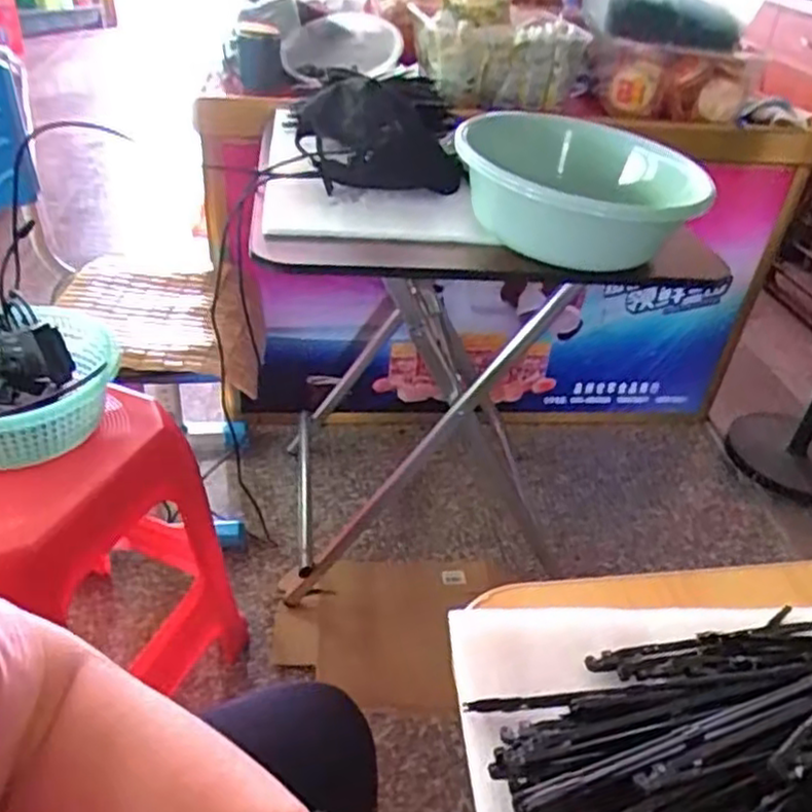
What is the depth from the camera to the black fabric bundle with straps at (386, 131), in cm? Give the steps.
Opposite edges: (289, 116), (449, 116)
True size across the line of sight ≈ 22.2 cm
Size in the image = 449 - 289 = 160 px
Focal length ≈ 730 px
Depth = focal length × true size / size in the image = 730 × 22.2 / 160 = 101.3 cm
